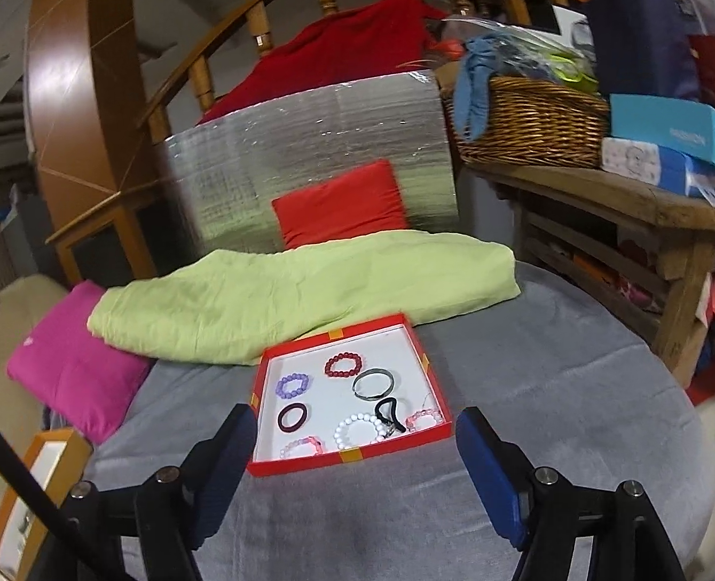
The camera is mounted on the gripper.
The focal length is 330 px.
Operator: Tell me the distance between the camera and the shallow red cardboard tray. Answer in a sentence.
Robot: It's 35.4 cm away.
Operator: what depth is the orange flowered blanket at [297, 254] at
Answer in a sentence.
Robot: I can't spot any orange flowered blanket.
